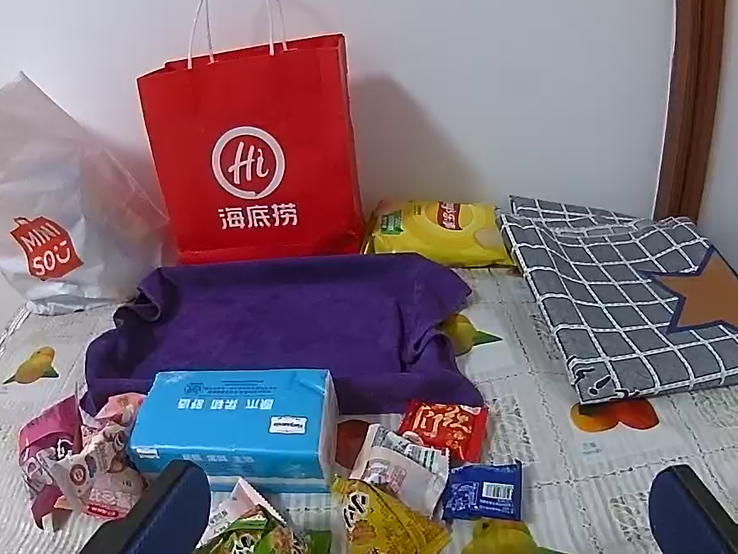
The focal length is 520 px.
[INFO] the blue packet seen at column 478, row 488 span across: 5.3 cm.
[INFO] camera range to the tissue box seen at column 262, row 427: 34.6 cm.
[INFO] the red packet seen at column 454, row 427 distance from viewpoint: 39.5 cm.
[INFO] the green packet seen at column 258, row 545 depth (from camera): 28.5 cm.
